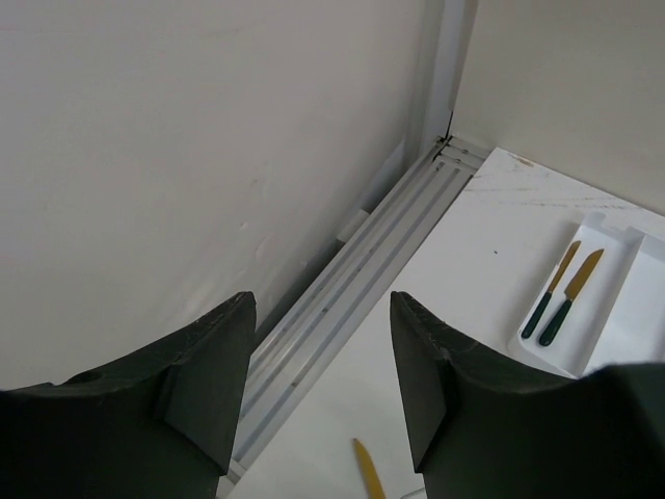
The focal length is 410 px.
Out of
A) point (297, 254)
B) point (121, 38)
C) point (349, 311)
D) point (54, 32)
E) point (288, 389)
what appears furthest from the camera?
point (297, 254)

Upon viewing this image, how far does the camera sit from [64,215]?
0.851ft

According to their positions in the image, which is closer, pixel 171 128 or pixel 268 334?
pixel 171 128

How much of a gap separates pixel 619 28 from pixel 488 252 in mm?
318

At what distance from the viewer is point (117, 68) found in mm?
245

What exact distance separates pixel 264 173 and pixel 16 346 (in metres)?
0.264

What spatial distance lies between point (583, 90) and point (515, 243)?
233mm

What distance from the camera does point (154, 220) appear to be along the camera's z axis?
1.084ft

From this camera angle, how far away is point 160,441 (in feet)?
0.235

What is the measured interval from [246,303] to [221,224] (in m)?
0.290

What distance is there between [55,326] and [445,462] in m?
0.313

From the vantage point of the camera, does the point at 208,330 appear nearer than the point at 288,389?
Yes

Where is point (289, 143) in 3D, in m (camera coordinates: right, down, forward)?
(-0.052, -0.124, 0.454)

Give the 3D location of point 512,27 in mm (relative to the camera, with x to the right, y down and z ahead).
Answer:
(249, -320, 566)

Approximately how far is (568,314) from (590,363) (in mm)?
67

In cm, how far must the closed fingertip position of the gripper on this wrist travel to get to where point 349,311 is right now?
42.8

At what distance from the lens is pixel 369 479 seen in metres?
0.445

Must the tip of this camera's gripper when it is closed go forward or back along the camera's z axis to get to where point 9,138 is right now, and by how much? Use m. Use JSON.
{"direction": "forward", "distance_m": 0.062}

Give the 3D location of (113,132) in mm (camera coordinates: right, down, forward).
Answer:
(-144, -80, 262)

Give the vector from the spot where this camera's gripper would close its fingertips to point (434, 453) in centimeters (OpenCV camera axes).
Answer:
(2.6, 2.5, -6.6)

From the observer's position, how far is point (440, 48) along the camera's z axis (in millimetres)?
661

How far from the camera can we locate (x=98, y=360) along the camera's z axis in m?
0.347

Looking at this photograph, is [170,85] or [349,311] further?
[349,311]

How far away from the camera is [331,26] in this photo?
421mm

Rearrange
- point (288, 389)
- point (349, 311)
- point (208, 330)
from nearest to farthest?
point (208, 330), point (288, 389), point (349, 311)

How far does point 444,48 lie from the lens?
25.89 inches

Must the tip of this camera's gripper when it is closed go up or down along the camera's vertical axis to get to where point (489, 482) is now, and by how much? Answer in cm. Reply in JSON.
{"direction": "down", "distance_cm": 1.9}
